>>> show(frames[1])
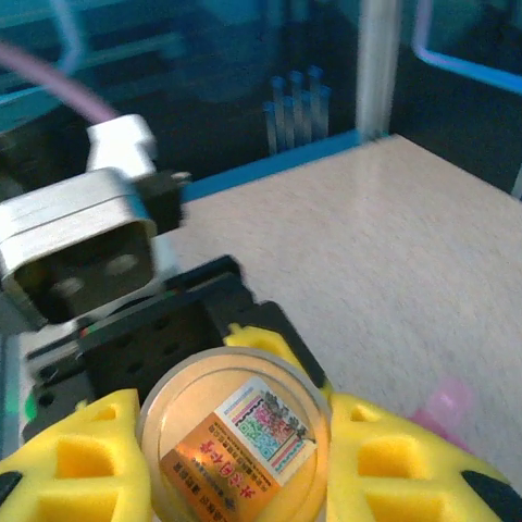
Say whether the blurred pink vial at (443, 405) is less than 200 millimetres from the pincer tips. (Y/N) N
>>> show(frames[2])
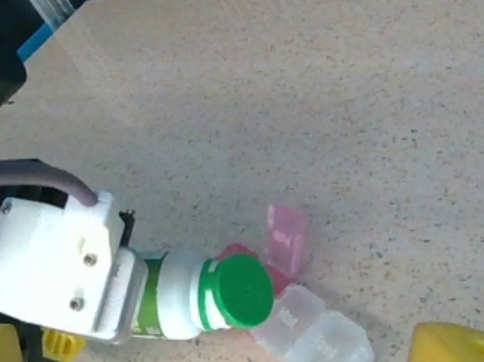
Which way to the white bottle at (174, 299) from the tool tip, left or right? Left
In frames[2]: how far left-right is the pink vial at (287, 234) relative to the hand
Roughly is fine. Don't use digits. Fifty-one millimetres to the right
